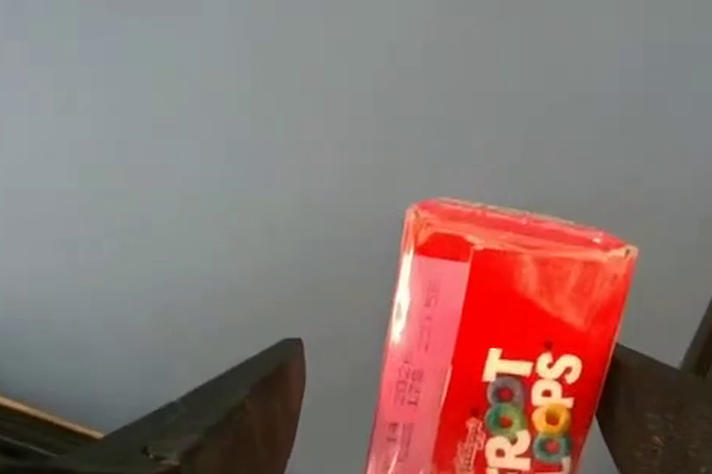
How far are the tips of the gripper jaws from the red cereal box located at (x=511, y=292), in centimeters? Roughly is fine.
roughly 3 cm
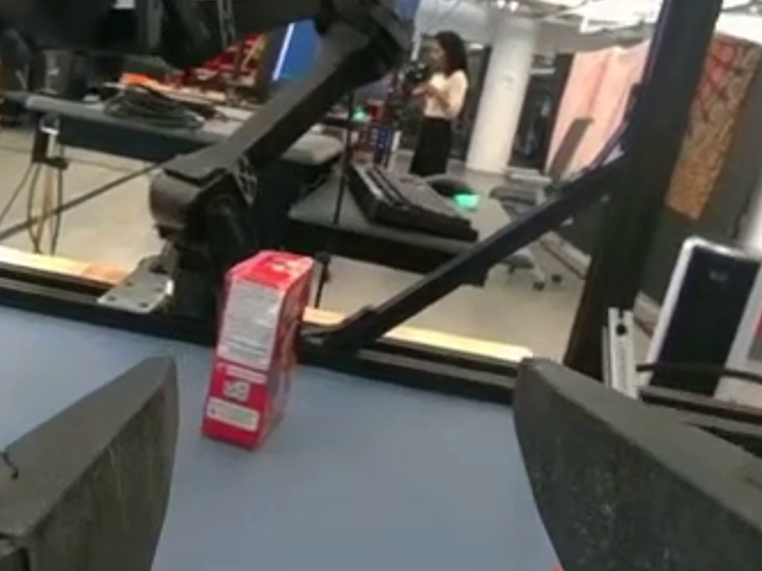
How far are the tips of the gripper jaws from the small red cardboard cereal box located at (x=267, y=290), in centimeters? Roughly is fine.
roughly 37 cm
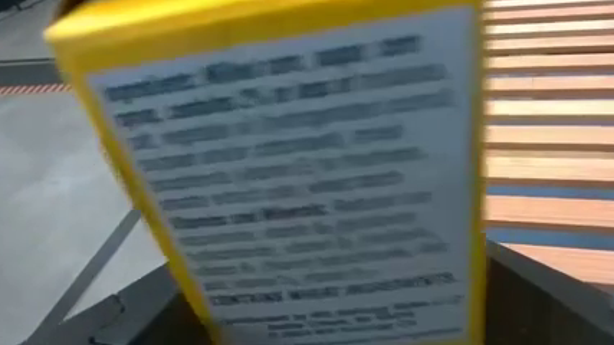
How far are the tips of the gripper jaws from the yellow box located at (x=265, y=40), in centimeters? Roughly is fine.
roughly 7 cm
